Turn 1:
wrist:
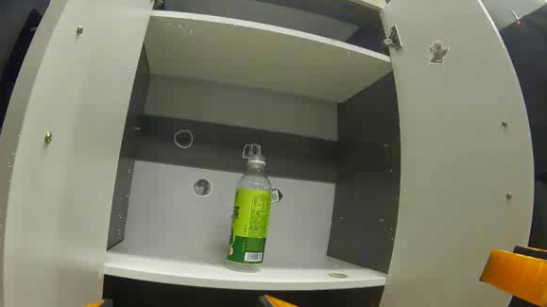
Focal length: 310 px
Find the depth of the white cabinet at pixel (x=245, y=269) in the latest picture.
46.4 cm
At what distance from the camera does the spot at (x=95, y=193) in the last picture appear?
27.0 cm
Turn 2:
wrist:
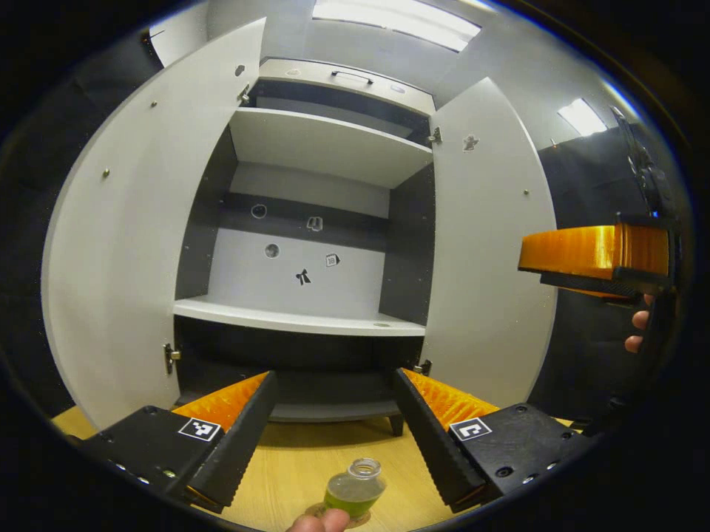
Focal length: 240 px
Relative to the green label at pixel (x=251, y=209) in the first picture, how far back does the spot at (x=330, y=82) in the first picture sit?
21.2 cm
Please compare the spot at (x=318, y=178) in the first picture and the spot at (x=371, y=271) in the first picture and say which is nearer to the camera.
The spot at (x=371, y=271) in the first picture
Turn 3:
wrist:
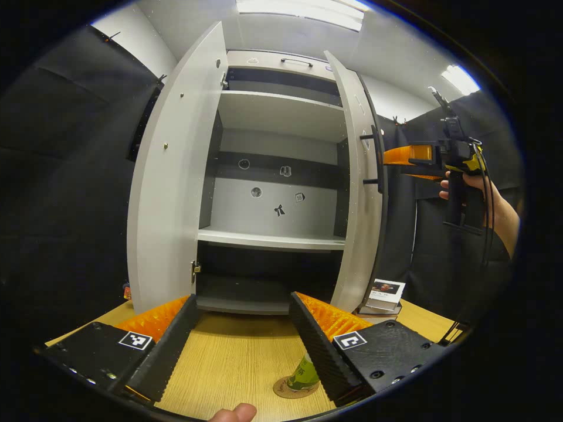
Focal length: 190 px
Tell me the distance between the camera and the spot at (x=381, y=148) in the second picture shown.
50.9 cm
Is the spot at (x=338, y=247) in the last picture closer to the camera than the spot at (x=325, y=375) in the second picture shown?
Yes
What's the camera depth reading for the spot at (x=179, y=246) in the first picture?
63.4 cm
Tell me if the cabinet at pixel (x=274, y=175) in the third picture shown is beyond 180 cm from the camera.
No
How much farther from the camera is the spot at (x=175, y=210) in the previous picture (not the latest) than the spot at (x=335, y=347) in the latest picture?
18.6 cm
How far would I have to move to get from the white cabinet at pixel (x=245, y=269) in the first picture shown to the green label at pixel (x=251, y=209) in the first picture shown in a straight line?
11.5 cm
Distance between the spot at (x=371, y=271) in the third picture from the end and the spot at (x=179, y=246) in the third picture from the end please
42.2 cm
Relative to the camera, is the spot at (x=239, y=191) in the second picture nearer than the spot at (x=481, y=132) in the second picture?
No
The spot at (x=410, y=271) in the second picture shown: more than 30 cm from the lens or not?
Yes
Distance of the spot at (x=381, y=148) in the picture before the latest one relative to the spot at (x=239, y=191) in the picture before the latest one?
40.0 cm
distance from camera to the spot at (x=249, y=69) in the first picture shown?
64.1 cm
